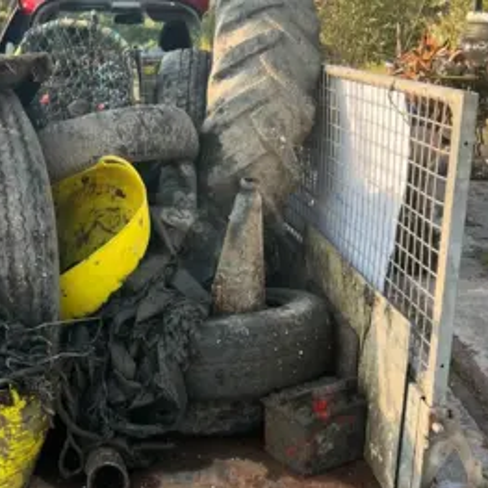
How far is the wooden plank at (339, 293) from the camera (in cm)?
250.0
